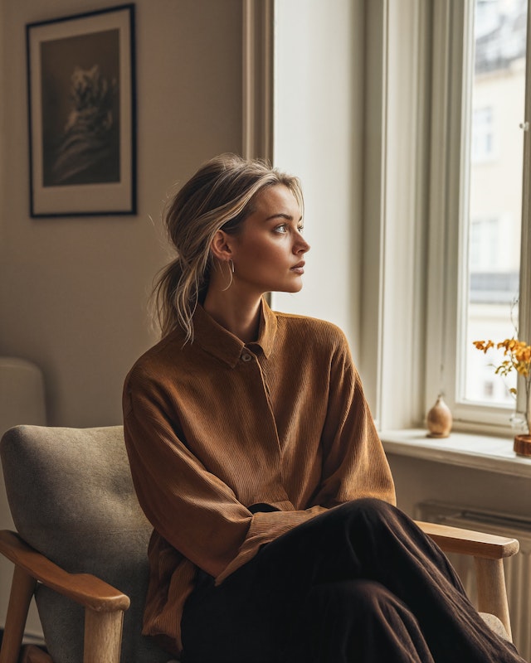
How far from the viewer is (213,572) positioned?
1.55 m

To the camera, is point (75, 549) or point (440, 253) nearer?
point (75, 549)

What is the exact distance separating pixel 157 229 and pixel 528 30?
114 centimetres

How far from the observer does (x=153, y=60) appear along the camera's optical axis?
2.30 metres

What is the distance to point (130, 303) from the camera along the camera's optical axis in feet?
7.87

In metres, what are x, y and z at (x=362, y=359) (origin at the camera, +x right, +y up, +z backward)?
(0.28, -0.08, -2.36)

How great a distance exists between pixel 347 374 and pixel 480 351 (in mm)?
746

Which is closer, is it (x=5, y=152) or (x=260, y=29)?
(x=260, y=29)

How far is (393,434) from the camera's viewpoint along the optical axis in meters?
2.33

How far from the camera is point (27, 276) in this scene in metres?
2.62

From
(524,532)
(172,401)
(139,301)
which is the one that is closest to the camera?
(172,401)

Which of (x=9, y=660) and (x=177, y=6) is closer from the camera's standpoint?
(x=9, y=660)

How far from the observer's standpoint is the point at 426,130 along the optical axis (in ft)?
7.88

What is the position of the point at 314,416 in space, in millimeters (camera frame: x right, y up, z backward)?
(104, -179, -1737)

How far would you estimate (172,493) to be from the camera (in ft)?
5.13

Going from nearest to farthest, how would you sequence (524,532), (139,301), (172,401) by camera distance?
(172,401)
(524,532)
(139,301)

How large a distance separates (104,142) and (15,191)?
1.30 ft

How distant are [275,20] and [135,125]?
536 millimetres

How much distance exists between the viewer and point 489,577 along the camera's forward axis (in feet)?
5.33

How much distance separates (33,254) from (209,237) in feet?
3.71

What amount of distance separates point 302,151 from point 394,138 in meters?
0.32

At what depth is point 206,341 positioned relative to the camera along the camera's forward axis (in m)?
1.71

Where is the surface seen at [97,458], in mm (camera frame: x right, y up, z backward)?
(-363, -275, -1784)
